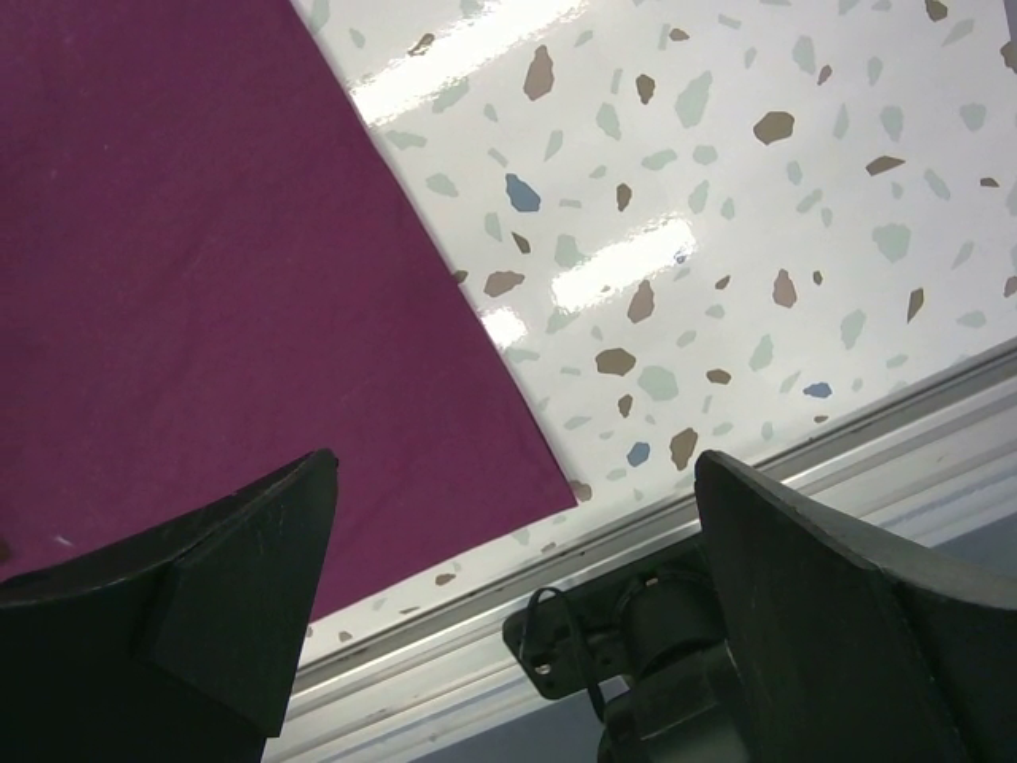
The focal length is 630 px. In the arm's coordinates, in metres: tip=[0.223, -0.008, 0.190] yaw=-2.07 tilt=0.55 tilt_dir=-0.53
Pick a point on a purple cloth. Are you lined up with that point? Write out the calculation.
Purple cloth: at (234, 301)
Where the gripper would land: (511, 313)
Offset right in the image ≈ -0.139 m
Offset up in the image ≈ 0.007 m
Image right, in the arm's axes = (cos(yaw), sin(yaw)) = (cos(-2.07), sin(-2.07)) = (-0.479, -0.878)
Image up, in the arm's axes = (-sin(yaw), cos(yaw)) = (0.878, -0.479)
Move = offset right × image right + offset up × image up = -0.139 × (-0.479, -0.878) + 0.007 × (0.878, -0.479) = (0.073, 0.119) m
Target = tip + move = (0.223, -0.008) + (0.073, 0.119) = (0.296, 0.111) m
Distance to move = √(0.073² + 0.119²) = 0.140 m
Lined up (within 0.02 m)? 0.140 ≥ 0.02, so no
